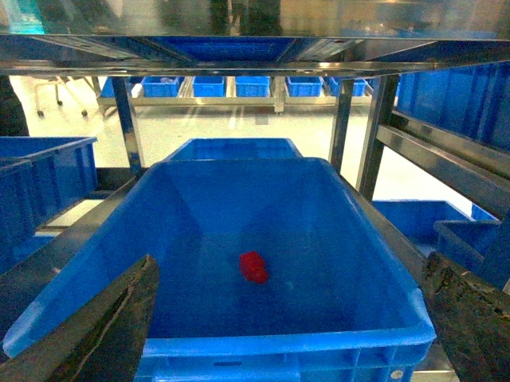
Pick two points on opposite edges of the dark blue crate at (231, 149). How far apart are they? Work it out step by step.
Physical size ≈ 32.8 cm
Endpoints: (178, 149), (296, 149)
Apparent size = 296 − 178 = 118 px
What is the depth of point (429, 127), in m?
0.77
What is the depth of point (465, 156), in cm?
63.3
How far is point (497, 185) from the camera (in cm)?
50.6
